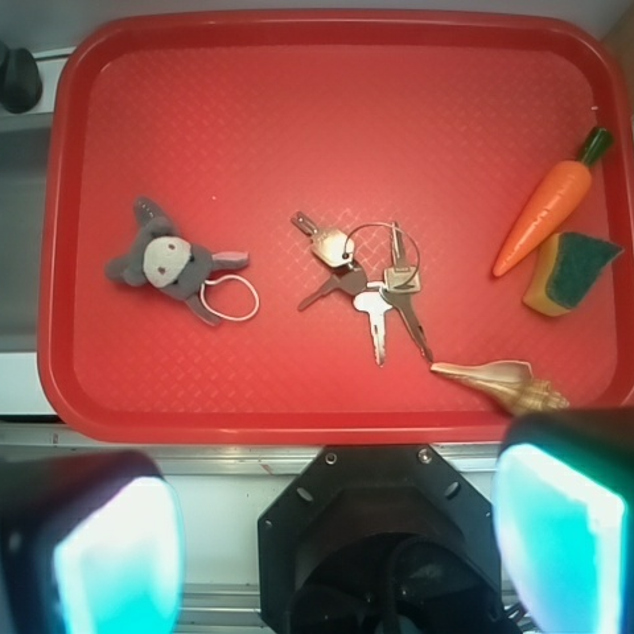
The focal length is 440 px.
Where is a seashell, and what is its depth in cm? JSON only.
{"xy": [503, 382], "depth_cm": 28.0}
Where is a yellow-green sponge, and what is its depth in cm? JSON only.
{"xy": [567, 271], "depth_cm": 28.1}
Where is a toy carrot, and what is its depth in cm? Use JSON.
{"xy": [544, 213], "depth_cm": 28.5}
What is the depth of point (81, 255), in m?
0.288
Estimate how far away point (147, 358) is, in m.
0.283
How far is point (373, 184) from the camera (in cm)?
29.7
